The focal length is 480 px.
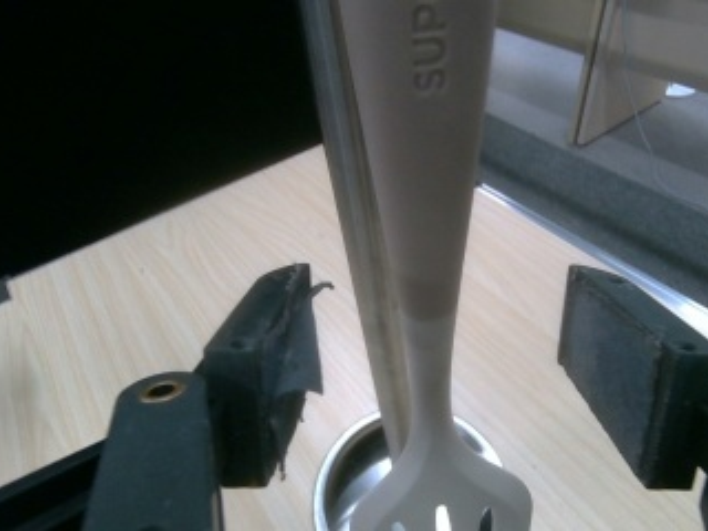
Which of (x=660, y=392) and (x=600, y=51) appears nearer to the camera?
(x=660, y=392)

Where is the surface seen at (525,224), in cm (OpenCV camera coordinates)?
(20.2, -4.8, 55.0)

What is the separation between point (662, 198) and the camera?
4.769ft

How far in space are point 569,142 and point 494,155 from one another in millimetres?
292

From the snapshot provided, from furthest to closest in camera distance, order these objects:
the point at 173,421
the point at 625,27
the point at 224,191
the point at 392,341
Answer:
the point at 625,27 > the point at 224,191 > the point at 392,341 > the point at 173,421

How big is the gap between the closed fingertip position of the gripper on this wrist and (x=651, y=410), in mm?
51

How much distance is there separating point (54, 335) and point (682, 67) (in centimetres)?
160.3

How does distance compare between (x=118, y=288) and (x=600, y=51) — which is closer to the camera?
(x=118, y=288)

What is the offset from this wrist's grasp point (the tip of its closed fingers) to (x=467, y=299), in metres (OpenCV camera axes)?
(0.099, 0.028, 0.371)

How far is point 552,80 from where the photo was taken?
1.99 metres

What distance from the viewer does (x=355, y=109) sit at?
0.14 metres

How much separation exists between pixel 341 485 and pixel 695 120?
2016mm

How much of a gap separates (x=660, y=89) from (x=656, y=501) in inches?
74.86

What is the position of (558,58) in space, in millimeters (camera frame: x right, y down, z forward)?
(939, -949, 2124)

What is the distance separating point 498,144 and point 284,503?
5.663ft

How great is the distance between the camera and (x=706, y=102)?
5.889 feet

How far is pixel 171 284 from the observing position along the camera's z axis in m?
0.55

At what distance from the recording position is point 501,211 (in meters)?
0.57

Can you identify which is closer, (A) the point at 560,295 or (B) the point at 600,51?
(A) the point at 560,295

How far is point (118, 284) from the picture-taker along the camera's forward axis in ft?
1.85

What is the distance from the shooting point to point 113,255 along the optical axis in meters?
0.60

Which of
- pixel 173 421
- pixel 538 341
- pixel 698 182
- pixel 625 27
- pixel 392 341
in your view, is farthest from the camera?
pixel 698 182

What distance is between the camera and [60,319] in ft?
1.76

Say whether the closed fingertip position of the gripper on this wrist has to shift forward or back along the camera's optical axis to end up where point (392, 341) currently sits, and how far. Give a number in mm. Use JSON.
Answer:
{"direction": "forward", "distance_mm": 100}

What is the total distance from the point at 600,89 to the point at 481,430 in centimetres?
156.5

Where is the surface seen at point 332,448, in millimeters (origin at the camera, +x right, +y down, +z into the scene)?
(-16, 147, 389)

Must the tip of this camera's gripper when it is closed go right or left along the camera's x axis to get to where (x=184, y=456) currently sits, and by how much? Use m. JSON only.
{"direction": "left", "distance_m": 0.038}
